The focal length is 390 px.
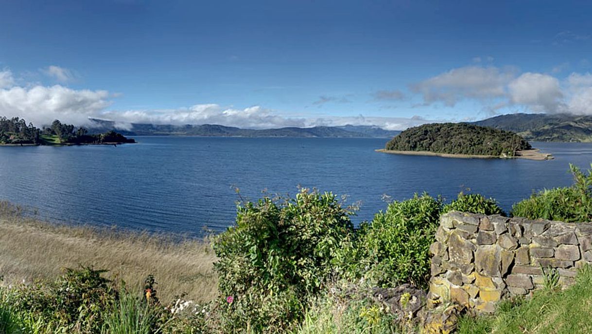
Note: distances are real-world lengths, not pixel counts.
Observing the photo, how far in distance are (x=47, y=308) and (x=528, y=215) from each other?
326 inches

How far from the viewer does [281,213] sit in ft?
23.7

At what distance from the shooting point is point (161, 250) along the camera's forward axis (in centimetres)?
1811

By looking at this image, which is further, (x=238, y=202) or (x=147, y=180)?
(x=147, y=180)

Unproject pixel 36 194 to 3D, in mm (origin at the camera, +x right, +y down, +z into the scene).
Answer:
(-25232, 2672, 37688)

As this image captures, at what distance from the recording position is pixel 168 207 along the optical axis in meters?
32.8

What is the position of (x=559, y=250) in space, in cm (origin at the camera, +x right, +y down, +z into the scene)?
(374, 119, 550)

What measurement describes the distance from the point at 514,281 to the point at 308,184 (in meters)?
40.3

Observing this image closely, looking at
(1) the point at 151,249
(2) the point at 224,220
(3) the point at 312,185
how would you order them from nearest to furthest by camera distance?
(1) the point at 151,249
(2) the point at 224,220
(3) the point at 312,185

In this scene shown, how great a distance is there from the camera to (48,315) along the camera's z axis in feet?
20.7

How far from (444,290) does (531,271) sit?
4.06 feet

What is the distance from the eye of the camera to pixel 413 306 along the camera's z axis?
5.84 m

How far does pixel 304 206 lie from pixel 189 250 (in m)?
12.2

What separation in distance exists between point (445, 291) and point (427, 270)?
95 cm

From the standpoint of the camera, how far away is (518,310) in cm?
531

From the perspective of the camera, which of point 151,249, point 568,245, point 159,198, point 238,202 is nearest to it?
point 568,245

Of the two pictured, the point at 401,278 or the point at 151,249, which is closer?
the point at 401,278

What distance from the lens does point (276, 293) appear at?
267 inches

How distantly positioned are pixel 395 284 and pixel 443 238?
4.27 feet

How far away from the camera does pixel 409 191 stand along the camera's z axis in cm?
4475

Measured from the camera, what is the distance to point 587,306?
476 cm

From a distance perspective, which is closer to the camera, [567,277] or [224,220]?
[567,277]

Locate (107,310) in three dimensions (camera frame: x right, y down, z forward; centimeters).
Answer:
(-301, 229, 618)
